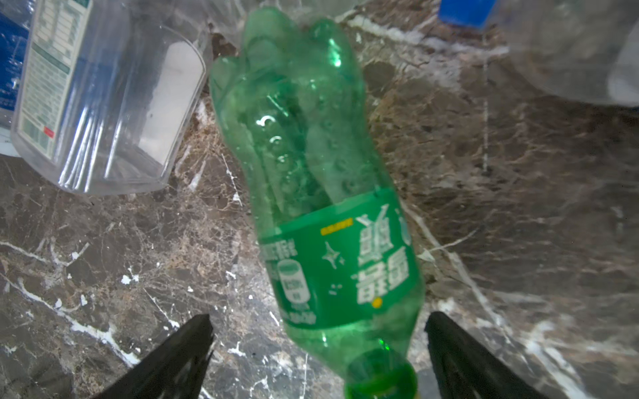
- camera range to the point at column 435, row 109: 110 millimetres
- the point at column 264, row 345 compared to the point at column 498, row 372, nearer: the point at column 498, row 372
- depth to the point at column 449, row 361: 79 millimetres
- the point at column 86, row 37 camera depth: 91 millimetres
